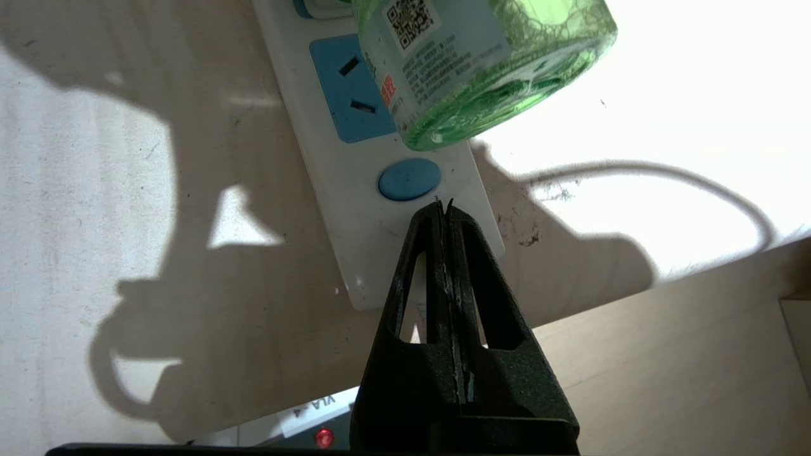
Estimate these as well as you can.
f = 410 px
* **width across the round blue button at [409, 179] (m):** 0.015
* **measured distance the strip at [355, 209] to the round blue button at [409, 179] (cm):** 2.3
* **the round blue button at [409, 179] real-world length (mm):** 25
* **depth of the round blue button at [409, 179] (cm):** 14.9
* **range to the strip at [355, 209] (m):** 0.142
